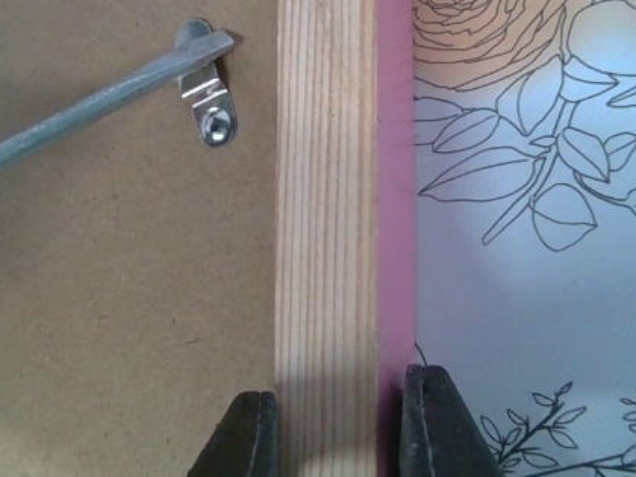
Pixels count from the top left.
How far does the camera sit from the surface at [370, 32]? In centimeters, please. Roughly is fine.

About 9 cm.

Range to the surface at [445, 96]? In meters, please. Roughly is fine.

Around 0.10 m.

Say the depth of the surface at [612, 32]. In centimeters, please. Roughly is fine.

The surface at [612, 32] sits about 9 cm away.

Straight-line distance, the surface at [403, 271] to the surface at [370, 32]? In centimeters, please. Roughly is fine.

About 3 cm apart.

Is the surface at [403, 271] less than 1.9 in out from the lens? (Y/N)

N

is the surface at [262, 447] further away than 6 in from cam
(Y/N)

N

